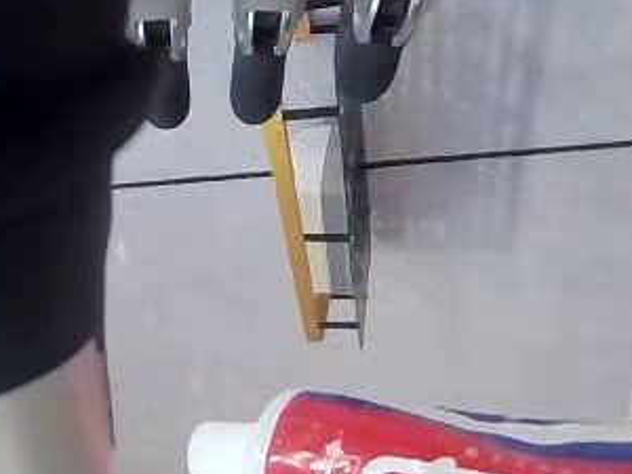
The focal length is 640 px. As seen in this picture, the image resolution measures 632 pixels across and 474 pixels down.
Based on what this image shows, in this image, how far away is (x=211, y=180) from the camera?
59.3 cm

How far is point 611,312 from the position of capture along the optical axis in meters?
0.69

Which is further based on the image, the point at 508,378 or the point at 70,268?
the point at 508,378

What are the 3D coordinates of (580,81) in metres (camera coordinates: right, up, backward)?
(0.174, 0.106, -0.501)

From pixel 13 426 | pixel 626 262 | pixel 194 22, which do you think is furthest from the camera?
pixel 626 262

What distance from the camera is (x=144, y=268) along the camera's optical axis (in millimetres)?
700

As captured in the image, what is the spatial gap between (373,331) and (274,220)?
203mm

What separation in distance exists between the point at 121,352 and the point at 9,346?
2.726 ft

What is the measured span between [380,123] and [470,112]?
64 mm

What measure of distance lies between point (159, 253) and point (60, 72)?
2.075 feet

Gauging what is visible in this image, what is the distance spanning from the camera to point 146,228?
2.129 ft

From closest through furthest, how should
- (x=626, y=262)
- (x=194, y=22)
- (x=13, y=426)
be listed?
1. (x=13, y=426)
2. (x=194, y=22)
3. (x=626, y=262)

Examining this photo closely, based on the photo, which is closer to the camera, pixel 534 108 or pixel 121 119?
pixel 121 119

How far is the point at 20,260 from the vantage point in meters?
0.07

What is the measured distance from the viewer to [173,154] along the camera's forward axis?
1.877 feet

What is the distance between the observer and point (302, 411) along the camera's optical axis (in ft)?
0.46

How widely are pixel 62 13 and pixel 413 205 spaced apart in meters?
0.55

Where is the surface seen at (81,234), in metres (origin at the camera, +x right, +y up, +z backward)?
(-0.028, 0.000, -0.073)

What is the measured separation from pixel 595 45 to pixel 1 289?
1.580 feet

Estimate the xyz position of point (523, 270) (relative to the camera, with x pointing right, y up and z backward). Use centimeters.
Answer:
(18.5, -3.2, -65.2)

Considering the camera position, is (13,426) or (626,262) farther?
(626,262)

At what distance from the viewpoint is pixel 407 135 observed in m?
0.54

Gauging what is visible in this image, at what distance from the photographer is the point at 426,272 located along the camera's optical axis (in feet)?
2.19
